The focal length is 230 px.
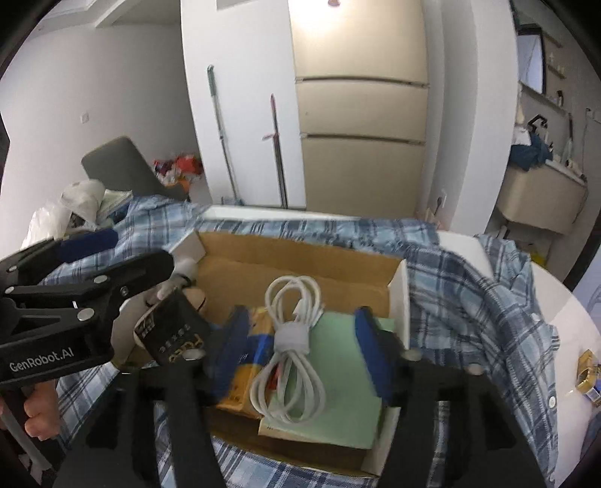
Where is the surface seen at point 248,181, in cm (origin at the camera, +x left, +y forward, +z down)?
(38.2, 164.8, -51.5)

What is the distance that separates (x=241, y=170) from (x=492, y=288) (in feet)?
5.521

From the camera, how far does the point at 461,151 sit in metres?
0.855

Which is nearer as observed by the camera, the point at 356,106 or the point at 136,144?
the point at 356,106

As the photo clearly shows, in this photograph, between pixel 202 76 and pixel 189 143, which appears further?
pixel 189 143

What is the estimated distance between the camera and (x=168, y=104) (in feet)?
7.341

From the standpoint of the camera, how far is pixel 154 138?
7.350 ft

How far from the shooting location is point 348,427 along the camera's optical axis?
10.9 cm

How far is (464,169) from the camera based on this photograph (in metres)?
0.842

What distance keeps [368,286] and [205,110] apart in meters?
1.677

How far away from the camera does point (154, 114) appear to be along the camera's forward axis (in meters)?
2.097

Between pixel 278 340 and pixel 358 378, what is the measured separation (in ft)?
0.195

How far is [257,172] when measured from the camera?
157.8 cm

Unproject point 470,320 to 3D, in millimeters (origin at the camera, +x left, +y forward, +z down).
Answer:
(-162, 167, 67)

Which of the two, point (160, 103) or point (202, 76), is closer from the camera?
point (202, 76)

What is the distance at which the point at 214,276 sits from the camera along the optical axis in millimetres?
251

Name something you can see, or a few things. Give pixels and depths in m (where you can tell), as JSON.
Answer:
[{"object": "yellow pack", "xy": [248, 379], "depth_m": 0.126}, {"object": "coiled white cable", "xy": [291, 345]}]

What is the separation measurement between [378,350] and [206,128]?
177.4 cm
